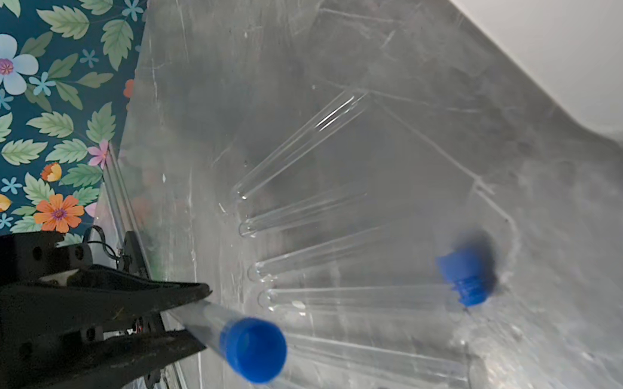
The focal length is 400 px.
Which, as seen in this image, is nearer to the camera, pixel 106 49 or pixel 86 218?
pixel 106 49

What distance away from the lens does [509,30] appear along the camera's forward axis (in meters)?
0.12

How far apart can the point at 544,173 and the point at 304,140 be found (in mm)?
140

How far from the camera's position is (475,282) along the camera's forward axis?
0.587 feet

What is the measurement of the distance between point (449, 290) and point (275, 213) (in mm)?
132

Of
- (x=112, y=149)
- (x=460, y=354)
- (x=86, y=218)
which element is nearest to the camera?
(x=460, y=354)

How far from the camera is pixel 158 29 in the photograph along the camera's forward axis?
0.50 meters

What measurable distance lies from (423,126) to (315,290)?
0.366 feet

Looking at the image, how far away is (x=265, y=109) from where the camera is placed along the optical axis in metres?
0.31

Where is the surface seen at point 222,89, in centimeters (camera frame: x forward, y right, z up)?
(36.1, -8.3, 9.1)

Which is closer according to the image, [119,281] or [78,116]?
[119,281]

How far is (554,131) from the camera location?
0.553 feet

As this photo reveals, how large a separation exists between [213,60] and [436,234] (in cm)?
27.3

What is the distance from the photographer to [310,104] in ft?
0.89

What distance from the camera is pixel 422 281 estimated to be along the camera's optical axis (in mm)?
205

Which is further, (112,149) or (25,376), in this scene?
(112,149)

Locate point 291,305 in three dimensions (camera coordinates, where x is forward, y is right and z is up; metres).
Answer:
(0.275, -0.015, -0.069)

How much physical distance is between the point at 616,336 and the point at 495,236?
4.6 cm

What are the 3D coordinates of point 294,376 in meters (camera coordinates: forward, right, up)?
(0.269, -0.013, -0.111)

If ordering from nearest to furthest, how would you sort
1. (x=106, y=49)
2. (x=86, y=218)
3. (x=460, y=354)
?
(x=460, y=354) < (x=106, y=49) < (x=86, y=218)

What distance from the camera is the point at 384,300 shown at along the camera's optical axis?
220 mm

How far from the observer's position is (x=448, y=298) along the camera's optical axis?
19.5cm

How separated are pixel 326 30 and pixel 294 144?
0.232 feet
